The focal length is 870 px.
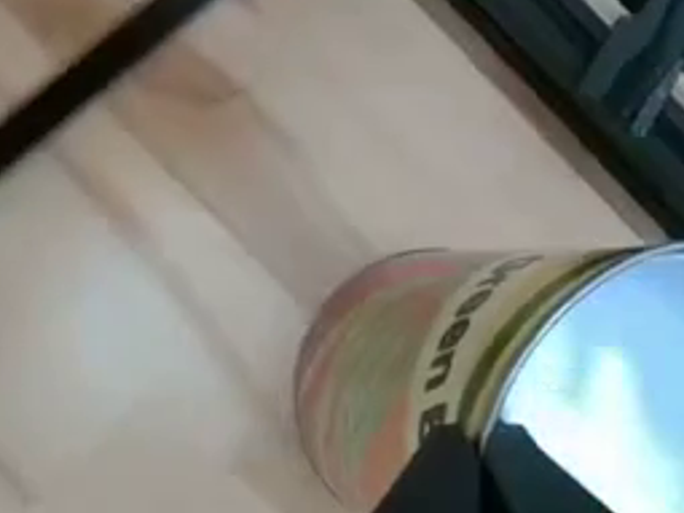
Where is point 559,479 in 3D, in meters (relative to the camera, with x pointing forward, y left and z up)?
(0.086, -0.022, -0.023)

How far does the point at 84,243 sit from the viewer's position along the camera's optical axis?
22.4cm

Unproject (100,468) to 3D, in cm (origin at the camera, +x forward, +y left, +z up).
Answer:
(21.1, 5.9, -5.2)

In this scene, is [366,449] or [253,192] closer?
[366,449]

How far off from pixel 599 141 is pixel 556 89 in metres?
0.020

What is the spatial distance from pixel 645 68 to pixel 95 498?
185 mm

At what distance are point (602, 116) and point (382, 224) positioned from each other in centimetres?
7.2

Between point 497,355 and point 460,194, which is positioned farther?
point 460,194

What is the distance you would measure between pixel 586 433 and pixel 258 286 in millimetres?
115

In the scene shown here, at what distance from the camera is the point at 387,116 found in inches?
9.81

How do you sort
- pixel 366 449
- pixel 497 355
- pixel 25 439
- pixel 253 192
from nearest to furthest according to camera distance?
pixel 497 355 < pixel 366 449 < pixel 25 439 < pixel 253 192

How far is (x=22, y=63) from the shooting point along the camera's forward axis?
23.1 cm

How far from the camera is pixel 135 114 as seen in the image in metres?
0.234

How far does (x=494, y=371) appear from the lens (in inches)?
4.69

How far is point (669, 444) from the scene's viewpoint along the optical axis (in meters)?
0.138

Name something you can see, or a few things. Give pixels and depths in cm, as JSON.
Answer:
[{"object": "can", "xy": [634, 420], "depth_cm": 13.7}]

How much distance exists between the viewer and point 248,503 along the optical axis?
217mm

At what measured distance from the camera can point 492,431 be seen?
0.102 meters
